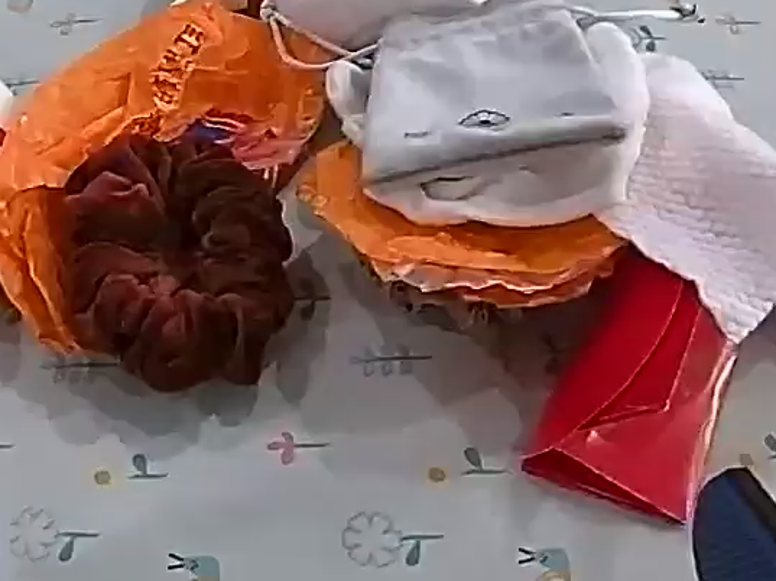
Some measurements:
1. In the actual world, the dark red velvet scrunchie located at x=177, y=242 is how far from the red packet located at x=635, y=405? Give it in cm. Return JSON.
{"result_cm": 14.7}
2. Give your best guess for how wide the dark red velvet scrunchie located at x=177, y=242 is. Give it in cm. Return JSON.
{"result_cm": 6.6}
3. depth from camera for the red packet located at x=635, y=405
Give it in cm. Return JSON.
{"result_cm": 23.6}
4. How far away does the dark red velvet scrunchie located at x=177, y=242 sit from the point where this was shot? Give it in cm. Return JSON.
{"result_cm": 27.8}
